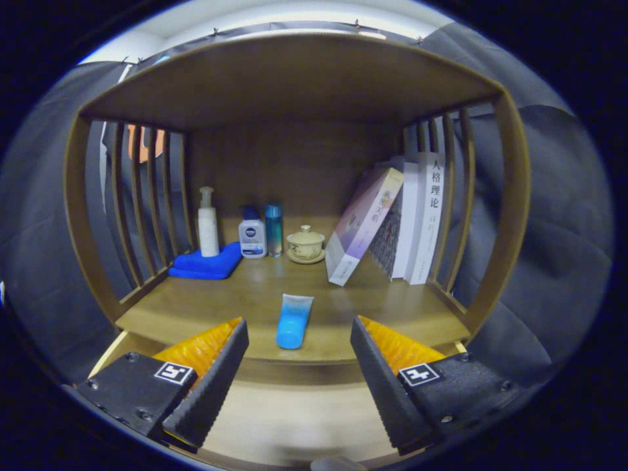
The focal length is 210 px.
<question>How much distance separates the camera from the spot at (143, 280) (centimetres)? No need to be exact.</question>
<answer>28 centimetres</answer>
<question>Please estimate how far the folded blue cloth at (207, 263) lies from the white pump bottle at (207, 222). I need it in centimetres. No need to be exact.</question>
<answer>12 centimetres</answer>
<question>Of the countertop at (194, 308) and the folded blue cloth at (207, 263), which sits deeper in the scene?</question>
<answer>the folded blue cloth</answer>
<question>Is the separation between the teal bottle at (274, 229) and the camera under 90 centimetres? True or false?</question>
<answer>true</answer>
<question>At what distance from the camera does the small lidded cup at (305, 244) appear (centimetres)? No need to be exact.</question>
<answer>43 centimetres</answer>
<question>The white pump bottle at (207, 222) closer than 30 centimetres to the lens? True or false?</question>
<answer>false</answer>
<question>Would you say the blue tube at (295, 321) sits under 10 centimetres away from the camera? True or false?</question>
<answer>false</answer>
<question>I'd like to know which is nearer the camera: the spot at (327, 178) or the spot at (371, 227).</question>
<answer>the spot at (371, 227)</answer>
